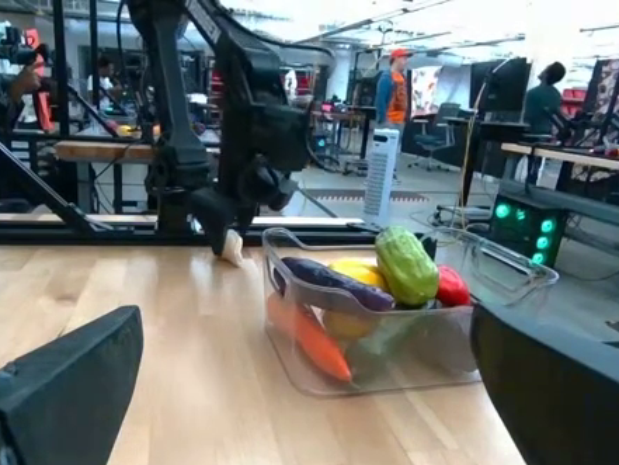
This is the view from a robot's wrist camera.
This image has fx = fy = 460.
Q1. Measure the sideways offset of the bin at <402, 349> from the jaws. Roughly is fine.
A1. 0.12 m to the right, more or less.

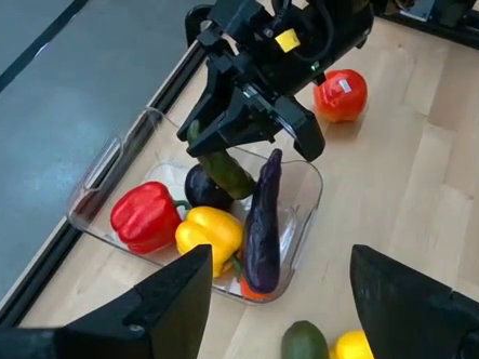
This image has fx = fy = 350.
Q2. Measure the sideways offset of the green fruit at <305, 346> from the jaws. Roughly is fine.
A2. 0.05 m to the right, more or less.

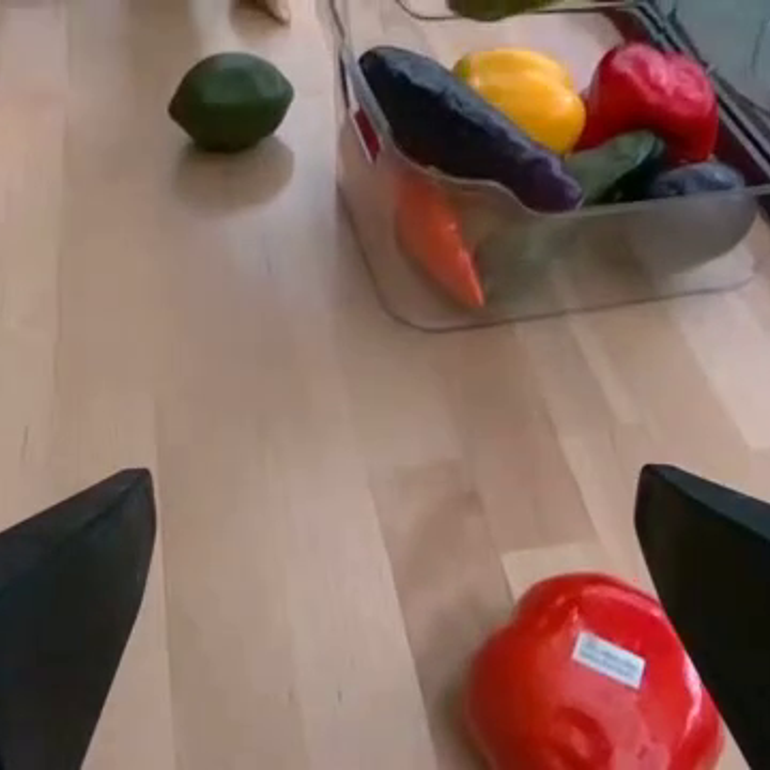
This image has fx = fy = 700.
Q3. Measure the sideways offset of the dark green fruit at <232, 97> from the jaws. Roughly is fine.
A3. 0.06 m to the left, more or less.

